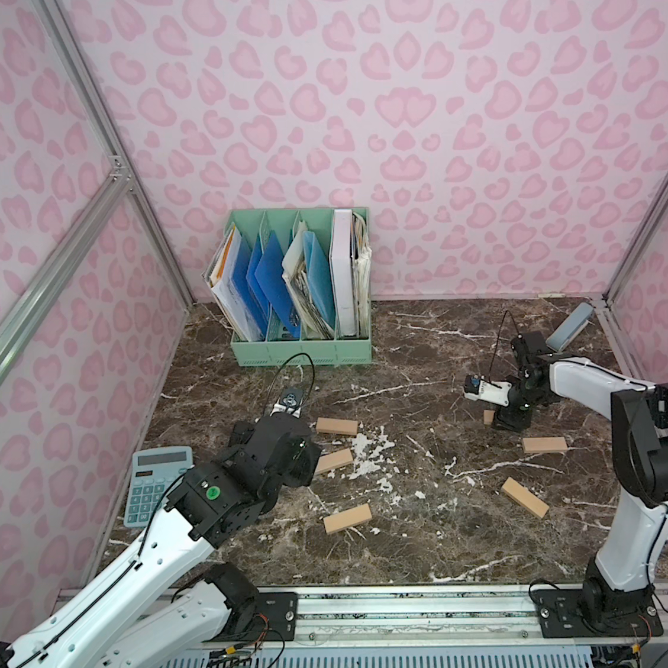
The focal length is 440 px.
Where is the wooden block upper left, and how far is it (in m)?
(341, 426), 0.986 m
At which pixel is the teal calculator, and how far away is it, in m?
(148, 465), 0.903 m
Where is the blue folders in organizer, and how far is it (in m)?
(263, 285), 1.008 m
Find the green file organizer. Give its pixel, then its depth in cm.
(287, 286), 97.3 cm
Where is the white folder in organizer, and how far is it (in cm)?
(342, 268), 96.1 cm
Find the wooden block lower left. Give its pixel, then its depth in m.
(360, 515), 0.858 m
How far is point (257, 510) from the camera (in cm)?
52.9
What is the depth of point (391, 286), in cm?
125.2
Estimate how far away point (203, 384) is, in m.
1.064
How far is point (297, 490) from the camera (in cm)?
89.5
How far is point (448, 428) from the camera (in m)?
0.984
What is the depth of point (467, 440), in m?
0.963
